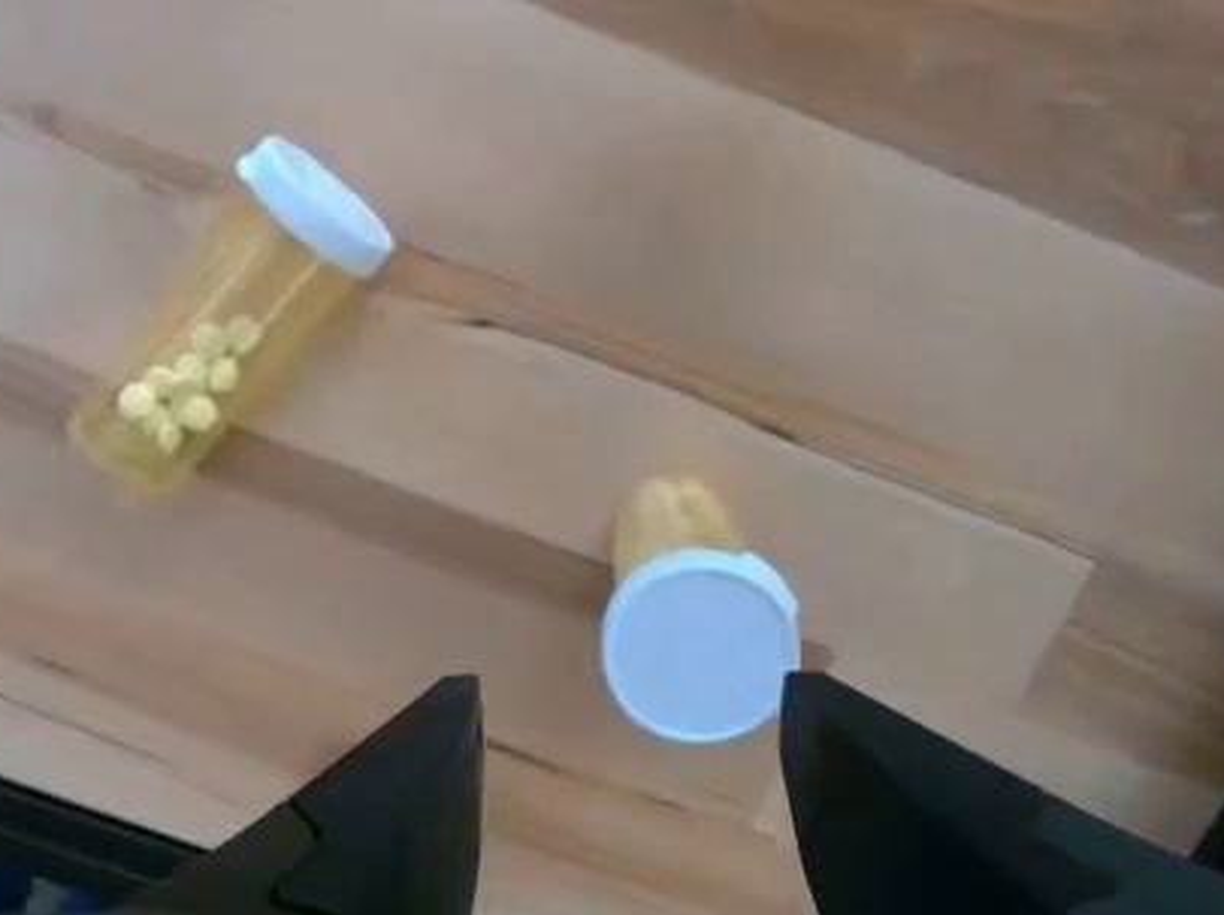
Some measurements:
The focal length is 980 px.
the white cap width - 1 in
